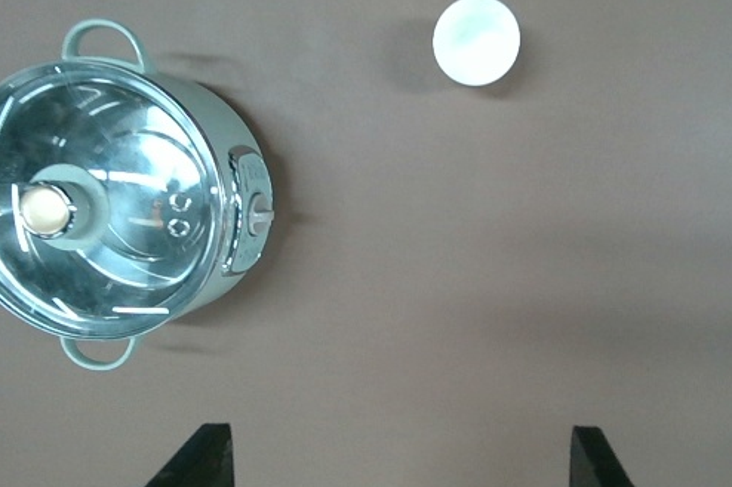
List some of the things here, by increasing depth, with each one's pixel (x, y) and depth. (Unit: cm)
white round object: [45, 209], 43.4 cm
white plastic object: [261, 212], 53.7 cm

